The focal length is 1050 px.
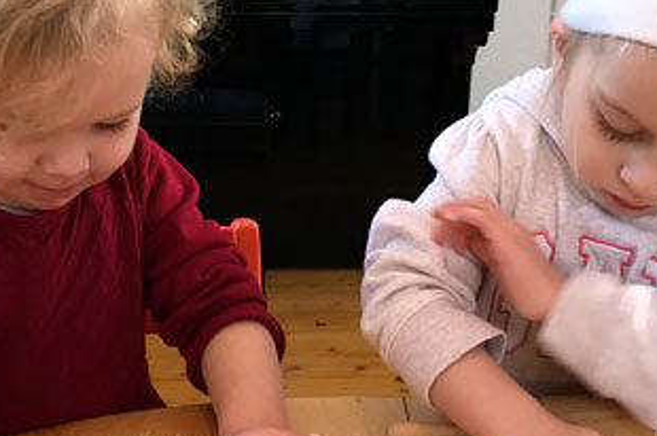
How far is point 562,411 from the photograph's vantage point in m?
0.90

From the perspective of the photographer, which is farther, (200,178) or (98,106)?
(200,178)

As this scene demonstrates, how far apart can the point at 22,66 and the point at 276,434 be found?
0.34 meters

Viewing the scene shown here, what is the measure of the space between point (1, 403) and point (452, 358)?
0.44 metres

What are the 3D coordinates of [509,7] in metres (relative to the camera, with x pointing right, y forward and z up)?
(0.54, 3.15, 0.63)

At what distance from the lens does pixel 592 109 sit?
0.82 meters

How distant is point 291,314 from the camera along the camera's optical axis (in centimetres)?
272

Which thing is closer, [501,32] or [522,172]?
[522,172]

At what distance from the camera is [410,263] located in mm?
911

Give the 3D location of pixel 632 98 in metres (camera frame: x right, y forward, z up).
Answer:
(0.22, 0.78, 0.09)

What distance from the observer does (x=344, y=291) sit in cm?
290

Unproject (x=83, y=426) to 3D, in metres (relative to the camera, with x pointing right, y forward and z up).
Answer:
(-0.21, 0.90, -0.18)

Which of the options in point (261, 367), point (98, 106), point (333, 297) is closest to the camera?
point (98, 106)

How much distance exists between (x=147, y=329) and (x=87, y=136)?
1.13ft

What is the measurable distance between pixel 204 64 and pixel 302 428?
6.30 ft

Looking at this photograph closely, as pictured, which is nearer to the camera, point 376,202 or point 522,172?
point 522,172

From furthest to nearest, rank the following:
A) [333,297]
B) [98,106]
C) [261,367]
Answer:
[333,297] → [261,367] → [98,106]

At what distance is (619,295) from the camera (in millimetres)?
829

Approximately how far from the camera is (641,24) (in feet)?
2.52

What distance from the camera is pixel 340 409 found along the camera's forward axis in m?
0.95

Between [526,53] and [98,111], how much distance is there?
2589 millimetres

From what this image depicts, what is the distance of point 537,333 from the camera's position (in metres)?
1.00

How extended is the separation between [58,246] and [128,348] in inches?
5.9
